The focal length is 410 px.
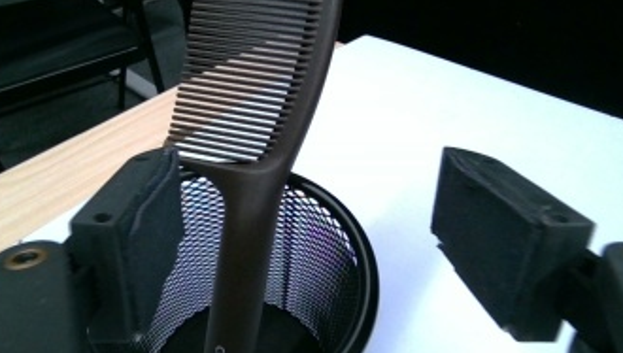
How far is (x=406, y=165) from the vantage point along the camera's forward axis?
314 mm

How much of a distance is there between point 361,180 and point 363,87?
0.417 ft

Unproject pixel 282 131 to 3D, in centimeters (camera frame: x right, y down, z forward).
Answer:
(-0.7, -1.1, 9.8)

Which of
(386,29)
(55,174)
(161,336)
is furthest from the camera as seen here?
(386,29)

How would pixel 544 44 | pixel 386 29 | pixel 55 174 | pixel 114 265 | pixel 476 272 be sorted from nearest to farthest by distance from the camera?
1. pixel 114 265
2. pixel 476 272
3. pixel 55 174
4. pixel 544 44
5. pixel 386 29

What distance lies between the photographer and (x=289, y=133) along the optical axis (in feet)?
0.32

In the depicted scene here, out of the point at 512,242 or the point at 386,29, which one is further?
the point at 386,29

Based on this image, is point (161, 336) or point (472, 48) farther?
point (472, 48)

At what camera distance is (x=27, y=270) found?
62mm

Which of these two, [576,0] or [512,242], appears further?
[576,0]

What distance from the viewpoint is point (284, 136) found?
0.321 feet

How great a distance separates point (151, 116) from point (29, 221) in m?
0.15

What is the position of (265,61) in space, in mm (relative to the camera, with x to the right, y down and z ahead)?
(-11, -28, 98)

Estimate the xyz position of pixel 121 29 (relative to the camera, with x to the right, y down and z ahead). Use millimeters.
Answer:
(-449, -349, 930)

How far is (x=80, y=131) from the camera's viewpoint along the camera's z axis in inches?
49.83

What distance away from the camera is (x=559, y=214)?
7.6 cm

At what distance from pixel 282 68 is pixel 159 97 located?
0.34 meters

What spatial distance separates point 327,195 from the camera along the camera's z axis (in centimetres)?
14.5

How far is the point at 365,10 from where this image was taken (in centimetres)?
112.8

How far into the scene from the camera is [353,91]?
0.38 meters

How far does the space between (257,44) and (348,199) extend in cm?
19.5

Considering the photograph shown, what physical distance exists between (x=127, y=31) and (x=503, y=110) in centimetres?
86.5

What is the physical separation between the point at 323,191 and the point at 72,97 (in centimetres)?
155.2
